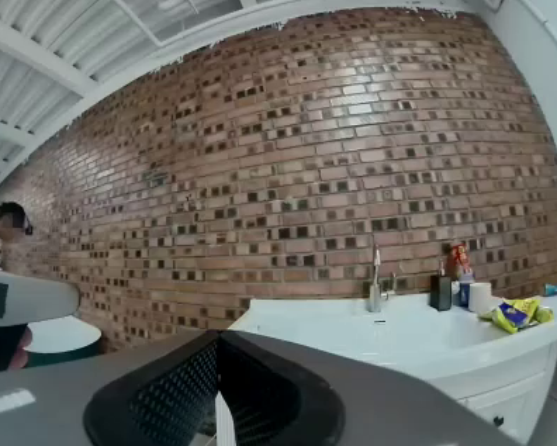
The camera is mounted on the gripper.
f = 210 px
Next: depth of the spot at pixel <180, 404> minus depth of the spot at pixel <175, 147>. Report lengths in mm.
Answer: Roughly -1038 mm.
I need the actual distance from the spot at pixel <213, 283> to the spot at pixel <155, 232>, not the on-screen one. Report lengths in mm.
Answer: Roughly 452 mm.
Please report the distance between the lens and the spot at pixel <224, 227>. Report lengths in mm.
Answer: Roughly 987 mm.
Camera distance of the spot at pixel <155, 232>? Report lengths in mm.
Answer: Roughly 1041 mm.
